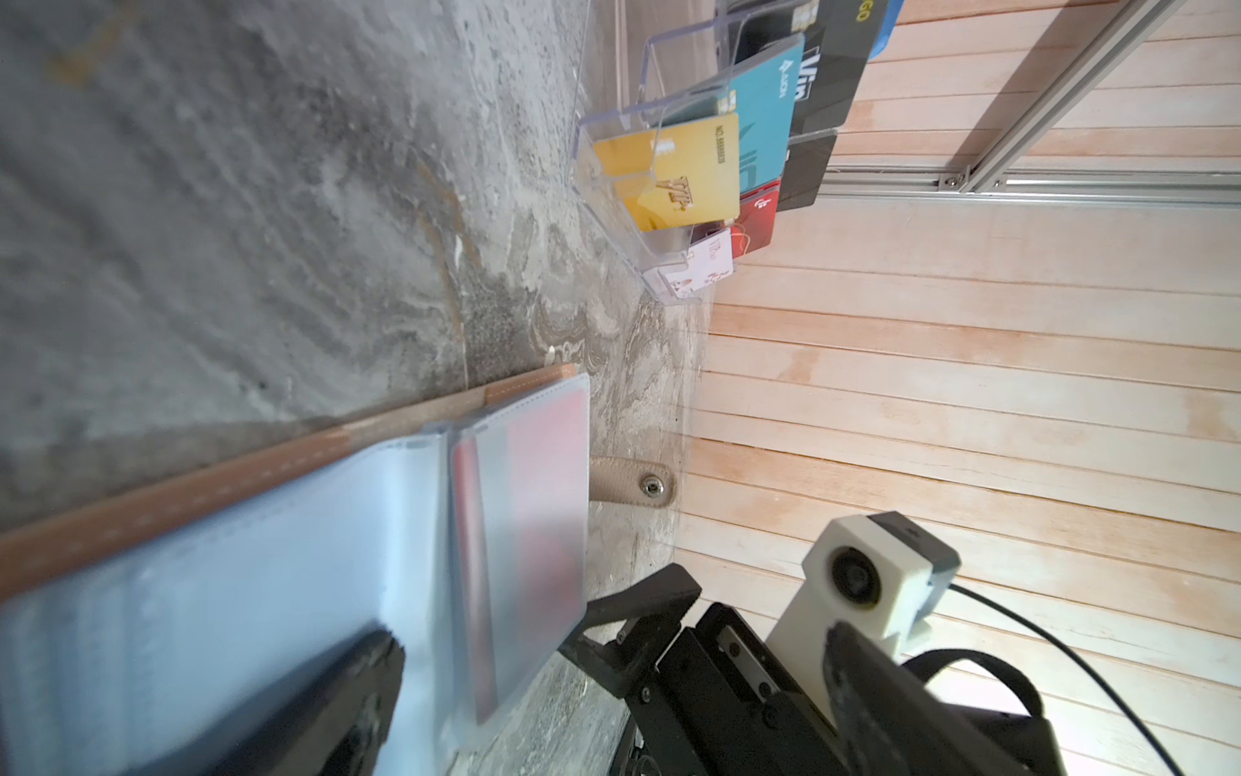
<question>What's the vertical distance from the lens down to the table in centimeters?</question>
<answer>7</answer>
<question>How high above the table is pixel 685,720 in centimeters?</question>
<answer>7</answer>
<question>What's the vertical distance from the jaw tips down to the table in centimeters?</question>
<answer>5</answer>
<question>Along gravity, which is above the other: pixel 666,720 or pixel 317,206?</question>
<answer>pixel 666,720</answer>
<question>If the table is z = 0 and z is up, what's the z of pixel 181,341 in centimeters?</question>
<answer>0</answer>
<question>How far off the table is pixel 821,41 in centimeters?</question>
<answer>8</answer>
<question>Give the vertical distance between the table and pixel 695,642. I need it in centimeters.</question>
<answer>7</answer>
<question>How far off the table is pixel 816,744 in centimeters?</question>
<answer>12</answer>
